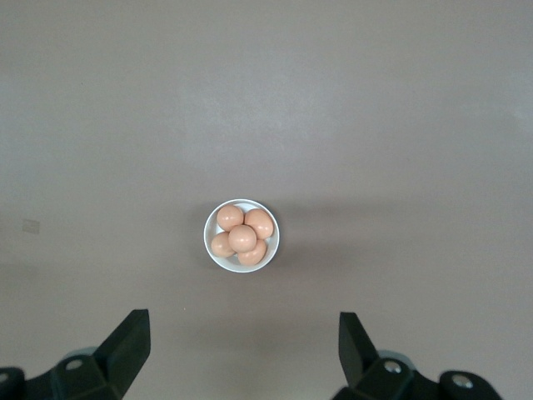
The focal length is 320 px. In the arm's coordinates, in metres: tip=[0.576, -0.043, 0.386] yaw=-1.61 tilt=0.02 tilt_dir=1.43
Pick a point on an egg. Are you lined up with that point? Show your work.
Egg: pixel (256, 218)
Spot straight below the gripper: (263, 214)
Gap right in the picture ~ -0.011 m
Gap up in the picture ~ -0.006 m
Picture right, in the arm's axes = (cos(yaw), sin(yaw)) = (cos(-1.61), sin(-1.61)) = (-0.039, -0.999)
Picture up, in the arm's axes = (-sin(yaw), cos(yaw)) = (0.999, -0.039)
Move = gap right * picture right + gap up * picture up = -0.011 * (-0.039, -0.999) + (-0.006) * (0.999, -0.039) = (-0.006, 0.011) m
Target = tip + move = (0.576, -0.043) + (-0.006, 0.011) = (0.570, -0.032) m
Distance to move = sqrt((-0.006)**2 + 0.011**2) = 0.013 m
Lined up (within 0.02 m)? 0.013 < 0.02, so yes
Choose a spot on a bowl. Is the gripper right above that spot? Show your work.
Bowl: pixel (211, 229)
Spot straight below the gripper: (263, 214)
Gap right in the picture ~ -0.083 m
Gap up in the picture ~ -0.026 m
Picture right, in the arm's axes = (cos(yaw), sin(yaw)) = (cos(-1.61), sin(-1.61)) = (-0.039, -0.999)
Picture up, in the arm's axes = (-sin(yaw), cos(yaw)) = (0.999, -0.039)
Move = gap right * picture right + gap up * picture up = -0.083 * (-0.039, -0.999) + (-0.026) * (0.999, -0.039) = (-0.023, 0.084) m
Target = tip + move = (0.576, -0.043) + (-0.023, 0.084) = (0.553, 0.041) m
Distance to move = sqrt((-0.023)**2 + 0.084**2) = 0.087 m
Lined up (within 0.02 m)? 0.087 >= 0.02, so no
